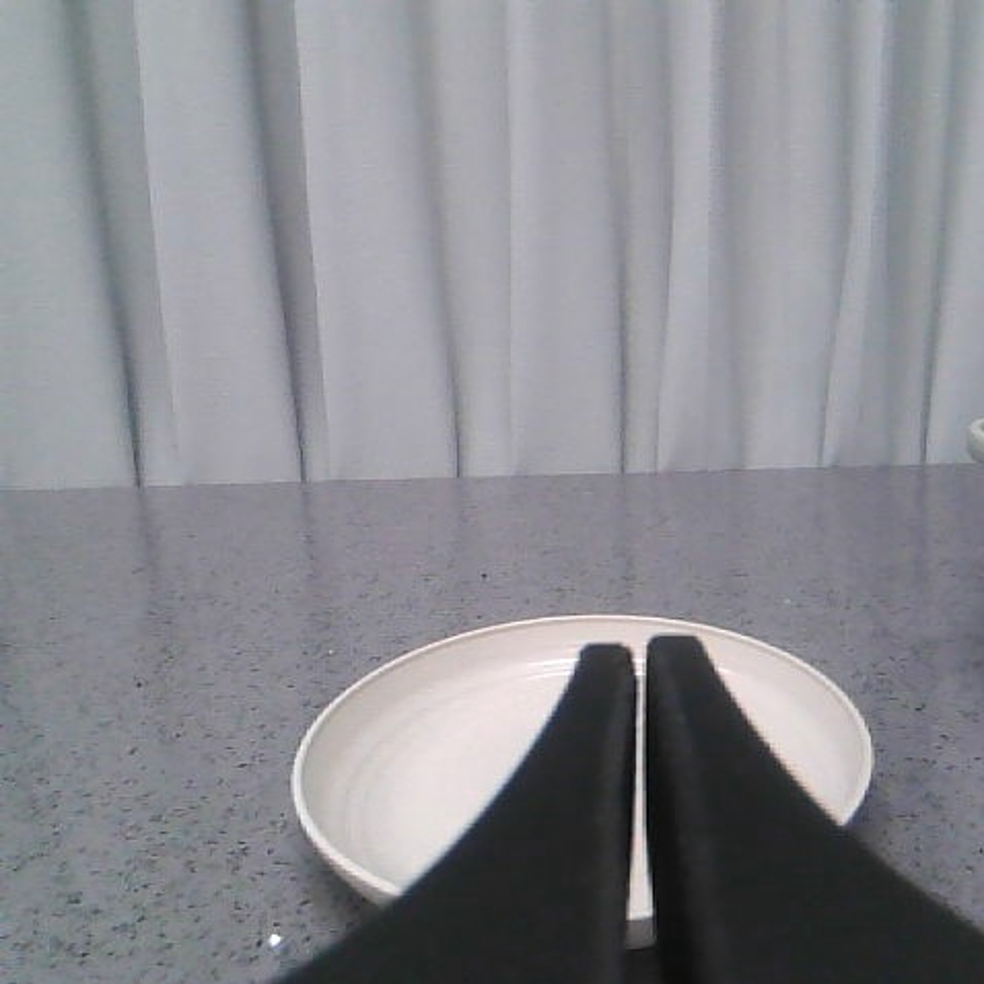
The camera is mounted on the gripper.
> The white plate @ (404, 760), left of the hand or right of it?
left
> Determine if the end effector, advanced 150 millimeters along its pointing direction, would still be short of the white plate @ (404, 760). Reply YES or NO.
YES.
